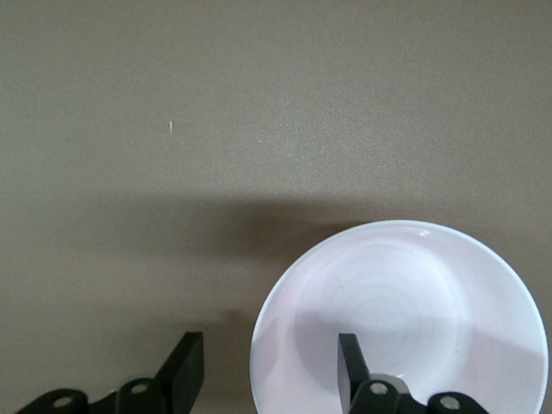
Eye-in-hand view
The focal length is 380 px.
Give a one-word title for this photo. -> Bowl
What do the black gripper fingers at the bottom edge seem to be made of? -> Plastic or painted metal
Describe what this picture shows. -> A shiny white bowl sits on a plain greyish-beige surface, with two black gripper fingers reaching in from the bottom edge and one of them overlapping the bowl.
Please report the distance between the lens and the pale pink bowl at (419, 311). (in inches) Just the number. -> 7.5
